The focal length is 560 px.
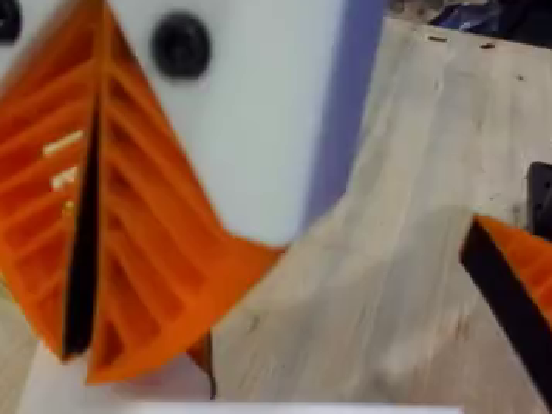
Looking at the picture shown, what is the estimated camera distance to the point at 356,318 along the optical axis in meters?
0.395

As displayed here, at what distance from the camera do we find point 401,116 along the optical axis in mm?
655

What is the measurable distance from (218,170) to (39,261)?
0.064m

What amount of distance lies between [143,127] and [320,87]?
0.128 ft

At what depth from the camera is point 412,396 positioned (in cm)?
35.2

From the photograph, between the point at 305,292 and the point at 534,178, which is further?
the point at 534,178

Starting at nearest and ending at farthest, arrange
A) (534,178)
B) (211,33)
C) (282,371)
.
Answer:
1. (211,33)
2. (282,371)
3. (534,178)

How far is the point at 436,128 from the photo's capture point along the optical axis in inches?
25.26

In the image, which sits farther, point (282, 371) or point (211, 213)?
point (282, 371)

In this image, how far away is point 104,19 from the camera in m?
0.107

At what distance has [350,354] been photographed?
37.0 centimetres

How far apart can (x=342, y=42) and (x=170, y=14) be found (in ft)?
0.095

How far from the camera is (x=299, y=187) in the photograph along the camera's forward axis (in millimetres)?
97

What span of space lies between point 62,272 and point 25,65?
0.050 metres

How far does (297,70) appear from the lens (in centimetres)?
9.0

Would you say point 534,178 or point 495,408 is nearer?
point 495,408

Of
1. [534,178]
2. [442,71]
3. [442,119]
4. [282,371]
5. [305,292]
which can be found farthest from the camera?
[442,71]

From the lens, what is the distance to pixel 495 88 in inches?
29.75

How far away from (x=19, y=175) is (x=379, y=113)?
22.25 inches

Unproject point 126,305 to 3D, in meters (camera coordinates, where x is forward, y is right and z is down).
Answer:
(0.128, -0.035, 0.023)

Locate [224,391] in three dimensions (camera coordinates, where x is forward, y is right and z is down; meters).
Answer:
(0.331, -0.030, 0.109)

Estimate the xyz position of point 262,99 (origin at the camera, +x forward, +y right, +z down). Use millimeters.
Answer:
(93, -2, -18)

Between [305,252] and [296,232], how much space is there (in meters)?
0.342
